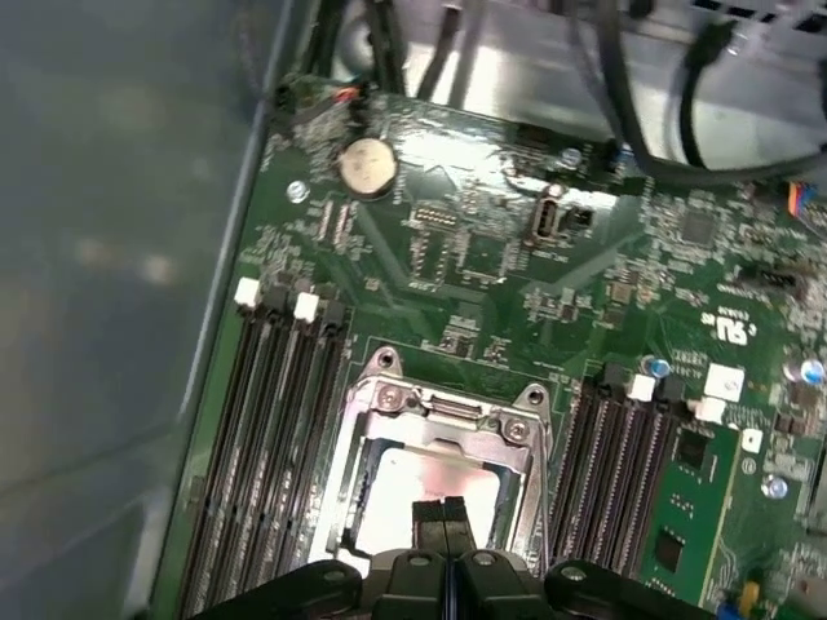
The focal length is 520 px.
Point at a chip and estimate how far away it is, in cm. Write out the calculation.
Location: (690, 452)
Edges: (687, 464), (695, 433)
Apparent span = √((695 - 687)² + (464 - 433)²) = 32 px
Physical span ≈ 1.1 cm
Depth = focal length · physical span / apparent span = 520 · 1.1 / 32 = 17.9 cm
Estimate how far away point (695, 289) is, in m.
0.19
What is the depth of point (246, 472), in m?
0.18
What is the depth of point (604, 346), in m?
0.19
